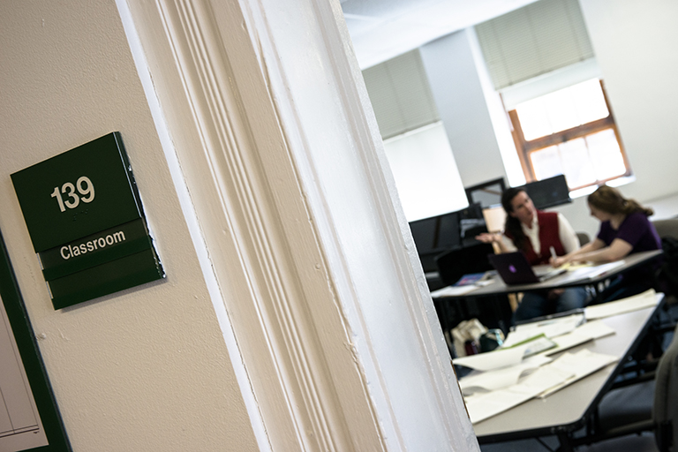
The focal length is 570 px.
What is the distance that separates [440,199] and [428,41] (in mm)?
2057

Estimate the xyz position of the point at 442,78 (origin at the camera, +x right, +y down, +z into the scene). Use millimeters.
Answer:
(1281, -1826, 7035)

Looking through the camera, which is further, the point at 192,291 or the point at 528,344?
the point at 528,344

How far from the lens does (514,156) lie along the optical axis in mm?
7090

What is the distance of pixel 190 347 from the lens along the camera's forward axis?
71 centimetres

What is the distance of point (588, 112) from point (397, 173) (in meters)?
2.53

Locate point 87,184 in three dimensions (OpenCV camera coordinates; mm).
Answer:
(-328, -54, 744)

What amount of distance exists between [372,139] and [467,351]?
2.65m

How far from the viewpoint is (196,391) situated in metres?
0.72

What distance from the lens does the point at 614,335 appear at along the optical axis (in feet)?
8.11

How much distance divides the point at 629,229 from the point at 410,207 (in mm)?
4291

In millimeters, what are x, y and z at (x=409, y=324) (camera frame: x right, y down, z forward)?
(93, 131, 758)

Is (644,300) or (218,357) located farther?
(644,300)

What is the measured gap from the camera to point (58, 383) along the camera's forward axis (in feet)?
2.68

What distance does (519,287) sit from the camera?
4.04 m

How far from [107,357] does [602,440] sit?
1807 millimetres

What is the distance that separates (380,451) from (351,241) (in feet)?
0.82

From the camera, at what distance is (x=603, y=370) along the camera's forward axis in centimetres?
214

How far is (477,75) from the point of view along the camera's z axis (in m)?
6.80

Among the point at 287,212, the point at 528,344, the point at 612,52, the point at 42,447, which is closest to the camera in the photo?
the point at 287,212

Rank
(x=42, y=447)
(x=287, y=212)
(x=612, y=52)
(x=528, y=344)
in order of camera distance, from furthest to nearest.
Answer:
(x=612, y=52)
(x=528, y=344)
(x=42, y=447)
(x=287, y=212)

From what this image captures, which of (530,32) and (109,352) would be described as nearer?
(109,352)

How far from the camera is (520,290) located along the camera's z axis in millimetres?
3979
